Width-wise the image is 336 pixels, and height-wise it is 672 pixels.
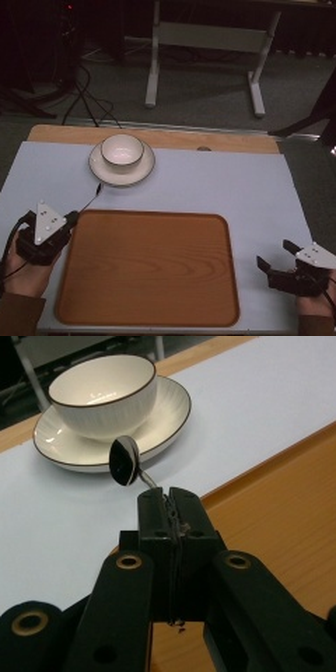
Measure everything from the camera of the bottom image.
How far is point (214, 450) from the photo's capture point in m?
0.326

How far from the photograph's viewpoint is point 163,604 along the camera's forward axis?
0.085 meters

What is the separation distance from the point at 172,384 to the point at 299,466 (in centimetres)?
17.5

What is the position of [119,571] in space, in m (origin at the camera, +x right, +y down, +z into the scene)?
(-0.011, 0.016, 0.070)

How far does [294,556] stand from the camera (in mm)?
231

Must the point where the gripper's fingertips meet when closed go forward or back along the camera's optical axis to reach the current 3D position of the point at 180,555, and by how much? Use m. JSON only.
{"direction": "back", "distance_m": 0.031}

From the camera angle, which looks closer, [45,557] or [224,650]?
[224,650]

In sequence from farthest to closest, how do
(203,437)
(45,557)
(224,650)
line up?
(203,437) > (45,557) > (224,650)

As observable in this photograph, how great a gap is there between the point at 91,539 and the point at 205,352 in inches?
16.35

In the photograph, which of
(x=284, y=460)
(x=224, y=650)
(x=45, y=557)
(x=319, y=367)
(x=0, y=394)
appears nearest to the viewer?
(x=224, y=650)

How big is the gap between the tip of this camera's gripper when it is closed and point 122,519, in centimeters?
16.8

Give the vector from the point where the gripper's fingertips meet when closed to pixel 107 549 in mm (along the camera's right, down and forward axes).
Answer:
(-50, 31, 142)

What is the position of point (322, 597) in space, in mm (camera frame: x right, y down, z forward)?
(101, 61, 210)

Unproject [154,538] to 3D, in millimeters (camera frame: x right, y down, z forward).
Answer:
(-4, 9, 82)

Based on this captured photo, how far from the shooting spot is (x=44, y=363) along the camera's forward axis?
1526 millimetres

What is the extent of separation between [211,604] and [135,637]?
0.034m

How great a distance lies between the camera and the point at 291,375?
405mm

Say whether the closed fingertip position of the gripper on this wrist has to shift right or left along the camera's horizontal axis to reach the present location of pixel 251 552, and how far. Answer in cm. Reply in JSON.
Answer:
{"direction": "right", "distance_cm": 6.4}

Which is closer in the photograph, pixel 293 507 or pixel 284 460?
pixel 293 507

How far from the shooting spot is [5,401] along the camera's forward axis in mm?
1794

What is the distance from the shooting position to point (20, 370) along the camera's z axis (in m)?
1.833

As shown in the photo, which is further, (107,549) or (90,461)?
(90,461)

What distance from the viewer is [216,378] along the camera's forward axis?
16.74 inches

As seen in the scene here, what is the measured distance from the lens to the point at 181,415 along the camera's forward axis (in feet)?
1.106

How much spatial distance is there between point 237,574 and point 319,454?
0.266 meters

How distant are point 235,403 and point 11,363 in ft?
6.210

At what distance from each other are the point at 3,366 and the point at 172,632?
2072 millimetres
